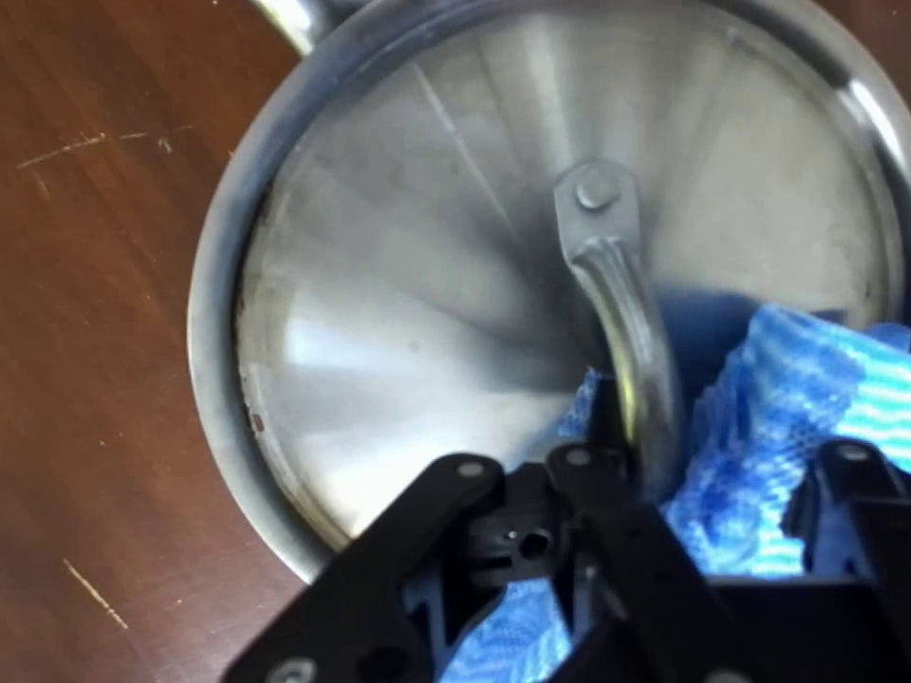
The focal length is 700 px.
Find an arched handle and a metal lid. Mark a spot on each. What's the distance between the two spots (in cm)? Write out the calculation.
Arched handle: at (597, 188), depth ~ 15.3 cm
Metal lid: at (420, 347), depth ~ 16.7 cm
Difference in the image plane ~ 5.4 cm
Depth difference = 16.7 - 15.3 = 1.4 cm
Distance = sqrt(difference in the image plane**2 + depth difference**2) = sqrt(5.4**2 + 1.4**2) = 5.6 cm
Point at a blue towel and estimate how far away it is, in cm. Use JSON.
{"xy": [816, 382], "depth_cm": 14.3}
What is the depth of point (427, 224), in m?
0.16
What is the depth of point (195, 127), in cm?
21.8
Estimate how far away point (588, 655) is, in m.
0.08
